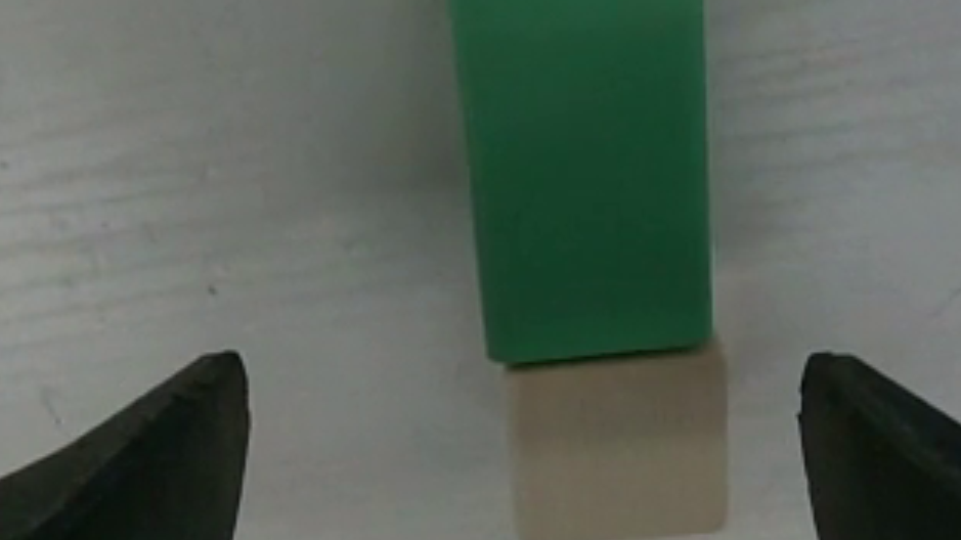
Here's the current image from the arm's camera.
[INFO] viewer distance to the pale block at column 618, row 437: 16.3 cm
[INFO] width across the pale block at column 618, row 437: 2.9 cm
